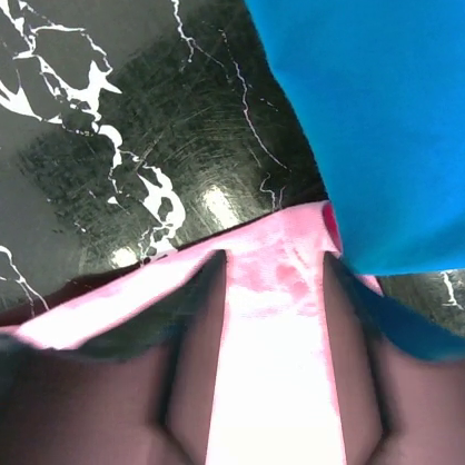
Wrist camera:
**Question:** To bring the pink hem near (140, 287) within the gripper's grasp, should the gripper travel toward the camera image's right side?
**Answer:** no

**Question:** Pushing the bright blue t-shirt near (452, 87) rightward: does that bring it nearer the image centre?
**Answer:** no

